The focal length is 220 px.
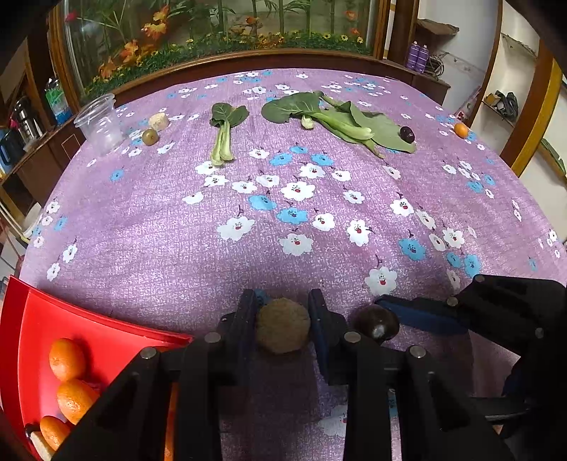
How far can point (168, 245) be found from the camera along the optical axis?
0.492 feet

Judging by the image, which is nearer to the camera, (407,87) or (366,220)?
(366,220)

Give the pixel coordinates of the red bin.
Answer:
(89, 330)

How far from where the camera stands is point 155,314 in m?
0.12

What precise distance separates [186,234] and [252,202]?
0.190 ft

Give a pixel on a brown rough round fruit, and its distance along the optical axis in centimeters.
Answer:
(282, 331), 10.1 centimeters

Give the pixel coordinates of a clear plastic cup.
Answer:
(101, 122)

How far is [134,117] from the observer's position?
1.013 ft

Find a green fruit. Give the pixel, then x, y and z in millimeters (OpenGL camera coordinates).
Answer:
(150,137), at (-176, 135, -227)

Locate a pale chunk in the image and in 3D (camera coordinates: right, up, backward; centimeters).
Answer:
(158, 121), at (-18.1, 17.1, -24.7)

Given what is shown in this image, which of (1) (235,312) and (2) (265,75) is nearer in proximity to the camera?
(1) (235,312)

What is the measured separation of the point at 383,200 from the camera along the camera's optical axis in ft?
0.58

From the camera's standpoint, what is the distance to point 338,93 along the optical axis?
342 mm

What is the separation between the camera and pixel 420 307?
9.9 centimetres

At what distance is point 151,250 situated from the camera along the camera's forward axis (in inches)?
5.81

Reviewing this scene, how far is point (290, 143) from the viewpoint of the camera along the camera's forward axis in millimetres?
222

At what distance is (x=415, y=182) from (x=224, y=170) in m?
0.20

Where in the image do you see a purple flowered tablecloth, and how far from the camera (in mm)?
[284, 213], 168 mm

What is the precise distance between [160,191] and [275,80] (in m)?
0.35

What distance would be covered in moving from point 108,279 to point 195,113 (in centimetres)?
27.0

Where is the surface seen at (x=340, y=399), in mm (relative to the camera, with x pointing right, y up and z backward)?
(33, -91, -96)

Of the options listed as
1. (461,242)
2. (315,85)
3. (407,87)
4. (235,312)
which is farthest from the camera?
(407,87)

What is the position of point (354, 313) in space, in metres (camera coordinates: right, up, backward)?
(0.045, -0.046, -0.124)
